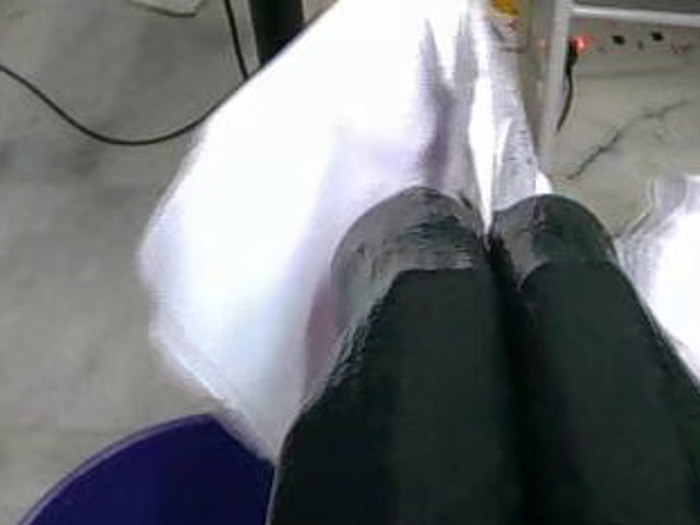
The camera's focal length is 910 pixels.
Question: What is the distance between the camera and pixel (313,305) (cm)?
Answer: Its depth is about 10.7cm.

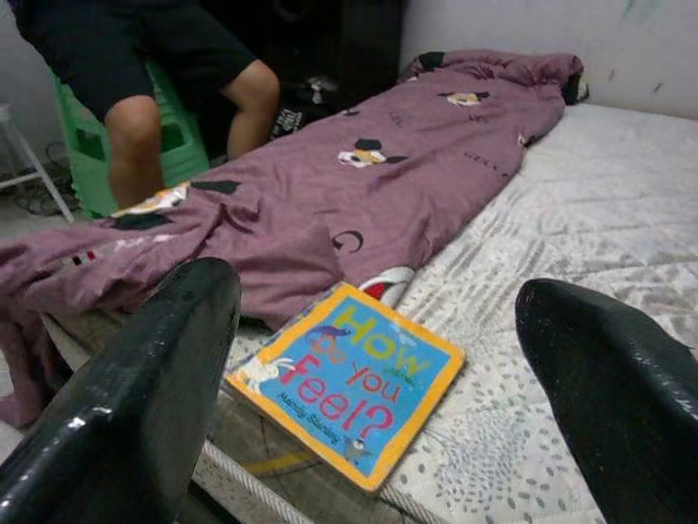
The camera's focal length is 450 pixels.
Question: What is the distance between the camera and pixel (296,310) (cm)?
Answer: Its depth is about 48.4cm.

